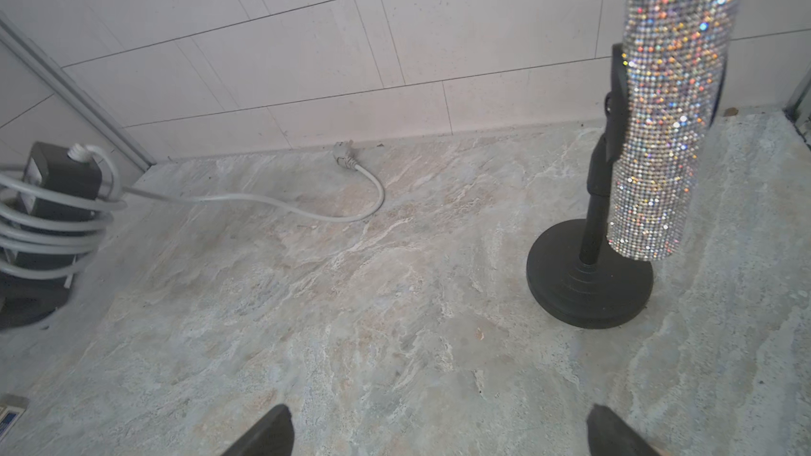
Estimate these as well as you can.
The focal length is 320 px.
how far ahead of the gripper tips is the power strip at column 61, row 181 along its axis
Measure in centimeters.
~16.9 cm
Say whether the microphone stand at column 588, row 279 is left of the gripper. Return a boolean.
false
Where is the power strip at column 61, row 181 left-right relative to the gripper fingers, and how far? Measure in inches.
left by 11.3 in
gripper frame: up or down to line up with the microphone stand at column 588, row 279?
down
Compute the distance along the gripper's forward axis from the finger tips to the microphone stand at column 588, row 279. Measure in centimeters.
~19.1 cm
